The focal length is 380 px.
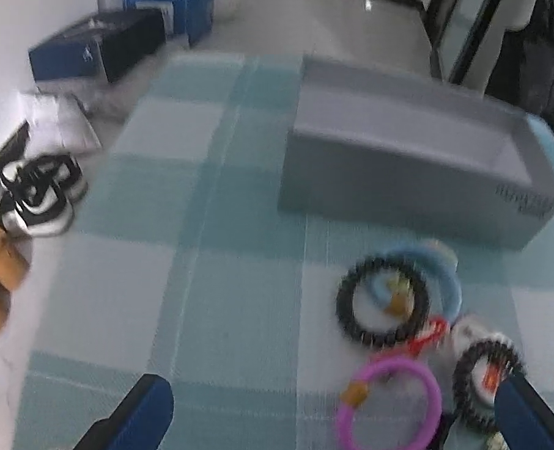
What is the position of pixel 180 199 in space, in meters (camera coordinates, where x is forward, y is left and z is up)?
(0.234, 0.061, 0.017)

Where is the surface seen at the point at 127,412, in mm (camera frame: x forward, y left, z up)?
(82, 40, -46)

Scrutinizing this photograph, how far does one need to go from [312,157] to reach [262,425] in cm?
13.6

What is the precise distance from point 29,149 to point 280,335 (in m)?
0.956

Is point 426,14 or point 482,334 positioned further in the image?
point 426,14

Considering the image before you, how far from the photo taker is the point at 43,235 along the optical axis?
0.702 metres

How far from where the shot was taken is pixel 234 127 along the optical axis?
0.284m

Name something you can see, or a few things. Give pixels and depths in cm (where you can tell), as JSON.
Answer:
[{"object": "light blue ring", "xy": [440, 272]}, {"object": "larger black beaded bracelet", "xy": [382, 300]}, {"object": "grey open box", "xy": [413, 165], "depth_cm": 19.1}, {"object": "pink bracelet", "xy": [389, 412]}, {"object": "small black beaded bracelet", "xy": [486, 384]}, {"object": "table", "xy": [223, 287], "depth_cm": 19.8}]

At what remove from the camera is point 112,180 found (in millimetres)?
239

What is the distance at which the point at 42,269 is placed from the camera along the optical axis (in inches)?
26.03

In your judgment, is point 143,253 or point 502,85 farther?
point 502,85

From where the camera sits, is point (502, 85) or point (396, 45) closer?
point (502, 85)

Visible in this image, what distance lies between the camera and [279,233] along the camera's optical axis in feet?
0.735

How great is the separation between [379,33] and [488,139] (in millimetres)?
1604

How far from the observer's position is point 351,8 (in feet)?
5.971

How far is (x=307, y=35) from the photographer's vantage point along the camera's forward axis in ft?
4.783

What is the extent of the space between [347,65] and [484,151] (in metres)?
0.138

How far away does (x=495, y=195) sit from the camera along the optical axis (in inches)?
7.76
